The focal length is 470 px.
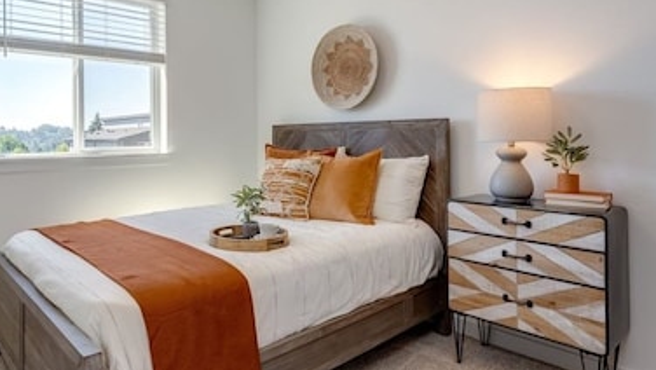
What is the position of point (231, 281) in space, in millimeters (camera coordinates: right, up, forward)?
(-377, -363, 1797)

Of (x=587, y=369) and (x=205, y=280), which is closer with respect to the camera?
(x=205, y=280)

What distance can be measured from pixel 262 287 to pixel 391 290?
0.91 meters

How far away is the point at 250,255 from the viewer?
2.08 m

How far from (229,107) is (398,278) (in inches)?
86.6

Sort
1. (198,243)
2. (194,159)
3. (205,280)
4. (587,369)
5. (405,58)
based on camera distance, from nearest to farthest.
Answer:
(205,280) → (198,243) → (587,369) → (405,58) → (194,159)

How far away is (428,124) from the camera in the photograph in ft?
10.1

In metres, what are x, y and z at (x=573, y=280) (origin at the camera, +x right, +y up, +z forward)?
(1.02, -0.39, 2.29)

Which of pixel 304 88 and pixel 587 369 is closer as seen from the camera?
pixel 587 369

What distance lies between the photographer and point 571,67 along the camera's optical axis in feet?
8.48

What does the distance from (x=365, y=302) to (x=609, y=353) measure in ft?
3.63

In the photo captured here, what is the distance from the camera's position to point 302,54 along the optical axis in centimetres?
383

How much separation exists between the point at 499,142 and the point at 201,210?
1.84m

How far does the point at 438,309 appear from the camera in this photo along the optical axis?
3005 mm

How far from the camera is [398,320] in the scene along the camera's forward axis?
268 cm

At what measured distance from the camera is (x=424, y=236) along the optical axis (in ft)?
9.43

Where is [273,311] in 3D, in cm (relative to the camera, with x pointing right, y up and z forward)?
(-24, -50, 195)

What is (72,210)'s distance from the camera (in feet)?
10.0

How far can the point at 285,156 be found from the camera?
336 cm

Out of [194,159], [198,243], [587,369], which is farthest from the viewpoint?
[194,159]

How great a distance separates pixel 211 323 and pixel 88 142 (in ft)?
7.03

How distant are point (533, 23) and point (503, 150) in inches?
28.5

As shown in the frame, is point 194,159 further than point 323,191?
Yes
